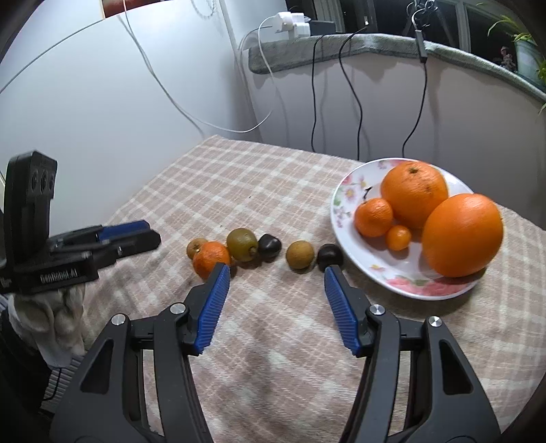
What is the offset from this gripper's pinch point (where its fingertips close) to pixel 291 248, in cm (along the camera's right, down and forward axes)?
(1.3, -0.7, 5.7)

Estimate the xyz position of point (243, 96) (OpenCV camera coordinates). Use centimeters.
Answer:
(-9.1, -34.0, 52.5)

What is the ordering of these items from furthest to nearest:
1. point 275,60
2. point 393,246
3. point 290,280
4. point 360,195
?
1. point 275,60
2. point 360,195
3. point 290,280
4. point 393,246

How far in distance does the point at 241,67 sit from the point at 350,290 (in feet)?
1.945

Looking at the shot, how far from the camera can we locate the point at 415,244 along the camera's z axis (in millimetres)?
171

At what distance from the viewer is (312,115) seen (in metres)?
0.475

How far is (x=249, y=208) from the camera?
0.263 metres

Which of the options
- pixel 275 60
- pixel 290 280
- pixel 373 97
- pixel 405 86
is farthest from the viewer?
pixel 275 60

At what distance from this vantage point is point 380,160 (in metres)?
0.225

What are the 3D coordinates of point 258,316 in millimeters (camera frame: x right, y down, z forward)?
(-14, 86, 164)

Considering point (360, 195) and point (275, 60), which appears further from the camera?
point (275, 60)

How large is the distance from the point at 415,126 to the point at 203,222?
0.414 meters

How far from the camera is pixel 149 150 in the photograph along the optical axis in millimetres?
373

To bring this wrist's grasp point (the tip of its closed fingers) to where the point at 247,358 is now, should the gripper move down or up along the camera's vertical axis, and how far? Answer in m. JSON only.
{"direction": "down", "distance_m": 0.077}

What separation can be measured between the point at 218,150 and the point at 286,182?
201mm

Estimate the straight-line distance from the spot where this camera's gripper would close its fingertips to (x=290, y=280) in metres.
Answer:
0.062

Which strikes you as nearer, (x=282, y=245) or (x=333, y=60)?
(x=282, y=245)

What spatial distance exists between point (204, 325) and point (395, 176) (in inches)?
7.46

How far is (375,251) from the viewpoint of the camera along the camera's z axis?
171 millimetres

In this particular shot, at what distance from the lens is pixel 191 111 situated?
42.2cm

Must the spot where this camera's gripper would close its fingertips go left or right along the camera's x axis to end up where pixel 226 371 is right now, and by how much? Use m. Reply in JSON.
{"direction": "left", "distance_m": 0.040}

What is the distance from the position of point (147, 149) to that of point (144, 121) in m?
0.061

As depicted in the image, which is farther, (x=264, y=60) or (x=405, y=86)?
(x=264, y=60)

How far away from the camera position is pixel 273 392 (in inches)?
4.51

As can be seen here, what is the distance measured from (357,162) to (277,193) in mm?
131

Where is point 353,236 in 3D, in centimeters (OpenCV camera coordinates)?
(6.8, 1.8, 17.5)

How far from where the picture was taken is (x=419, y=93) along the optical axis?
0.918 ft
